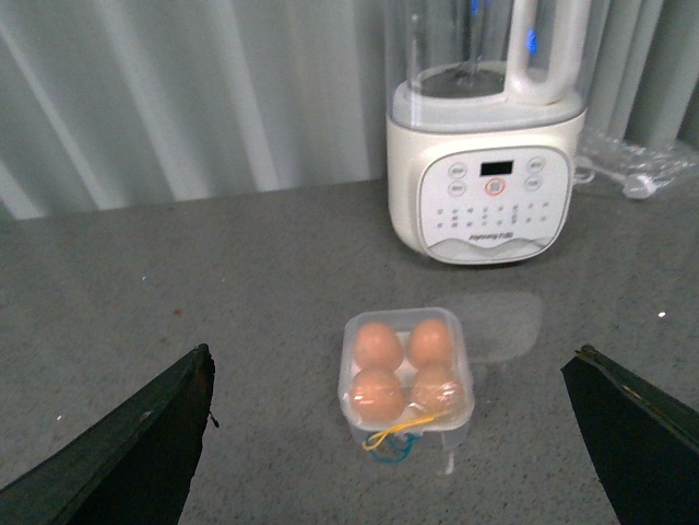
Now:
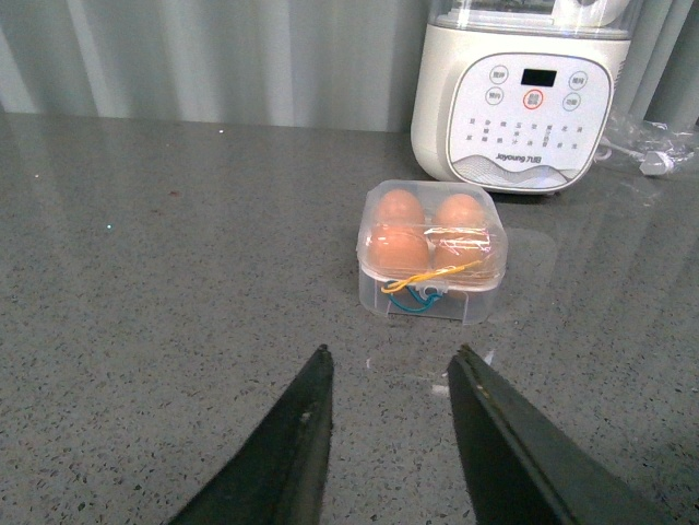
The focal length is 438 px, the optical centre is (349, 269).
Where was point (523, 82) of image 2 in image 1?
[482, 174]
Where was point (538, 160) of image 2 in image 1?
[510, 235]
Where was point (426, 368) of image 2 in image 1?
[411, 509]
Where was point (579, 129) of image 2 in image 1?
[545, 204]
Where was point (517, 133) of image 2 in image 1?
[485, 216]
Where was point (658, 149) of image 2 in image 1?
[639, 172]
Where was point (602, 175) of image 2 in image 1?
[586, 203]
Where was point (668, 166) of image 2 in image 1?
[650, 191]
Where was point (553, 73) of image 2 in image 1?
[510, 163]
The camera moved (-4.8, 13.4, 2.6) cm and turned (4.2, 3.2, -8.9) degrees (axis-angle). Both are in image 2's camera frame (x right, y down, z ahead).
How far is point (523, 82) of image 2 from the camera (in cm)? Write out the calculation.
In image 1: (482, 174)
Lens distortion: small
With the camera's turn undone = (482, 174) rotated by (-4.2, -3.2, 8.9) degrees = (465, 227)
Parallax in y = 227 - 82 = 145 px
Pixels from centre = 227 - 269 = -42 px
Depth = (focal length × move down - pixels from centre × move ahead) / parallax = (438 × 13.4 - (-42) × 2.6) / 145 = (5869.2 - (-109.2)) / 145 = 5978.4 / 145 = 41.2 cm
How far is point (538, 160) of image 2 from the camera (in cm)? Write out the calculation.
In image 1: (510, 235)
Lens distortion: small
With the camera's turn undone = (510, 235) rotated by (-4.2, -3.2, 8.9) degrees = (483, 290)
Parallax in y = 290 - 160 = 130 px
Pixels from centre = 290 - 269 = 21 px
Depth = (focal length × move down - pixels from centre × move ahead) / parallax = (438 × 13.4 - 21 × 2.6) / 130 = (5869.2 - 54.6) / 130 = 5814.6 / 130 = 44.7 cm
